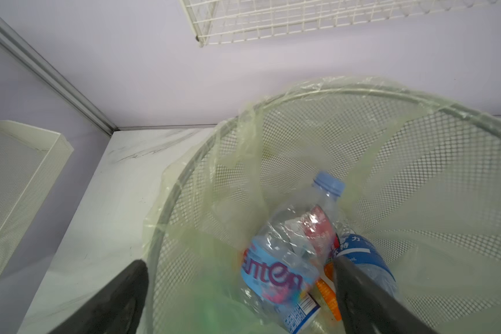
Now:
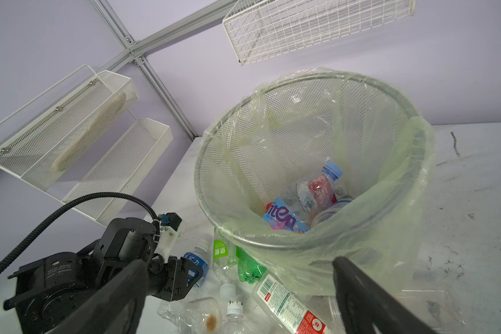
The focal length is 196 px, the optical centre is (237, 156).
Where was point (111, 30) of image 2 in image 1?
out of view
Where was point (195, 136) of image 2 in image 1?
[114, 129]
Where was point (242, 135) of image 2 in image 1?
[221, 190]
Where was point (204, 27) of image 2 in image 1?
out of view
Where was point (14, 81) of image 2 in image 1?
out of view
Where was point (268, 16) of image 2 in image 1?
out of view
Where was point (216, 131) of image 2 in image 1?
[175, 208]
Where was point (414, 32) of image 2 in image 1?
[426, 10]
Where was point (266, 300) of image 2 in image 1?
out of view
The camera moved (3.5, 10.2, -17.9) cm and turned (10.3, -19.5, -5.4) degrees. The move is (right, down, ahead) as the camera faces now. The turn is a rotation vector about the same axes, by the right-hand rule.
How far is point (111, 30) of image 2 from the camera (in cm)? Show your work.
In image 1: out of view, so can't triangulate
Depth ≈ 64.5 cm
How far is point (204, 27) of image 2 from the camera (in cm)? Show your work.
In image 1: out of view, so can't triangulate
Depth ≈ 54.2 cm
